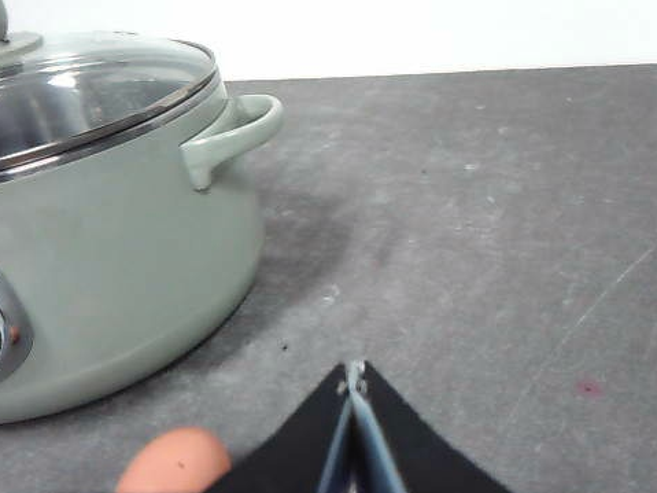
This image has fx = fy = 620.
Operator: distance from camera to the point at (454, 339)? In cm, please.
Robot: The camera is 33.4 centimeters from the point at (454, 339).
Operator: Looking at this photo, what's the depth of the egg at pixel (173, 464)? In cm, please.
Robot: It's 23.9 centimeters away.
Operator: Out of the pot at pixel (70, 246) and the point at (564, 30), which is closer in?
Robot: The pot at pixel (70, 246).
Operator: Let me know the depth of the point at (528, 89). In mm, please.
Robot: 674 millimeters or so.
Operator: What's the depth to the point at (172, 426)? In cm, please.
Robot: It's 30.8 centimeters away.
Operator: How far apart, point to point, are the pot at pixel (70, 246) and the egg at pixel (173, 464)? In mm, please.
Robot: The distance is about 103 millimeters.
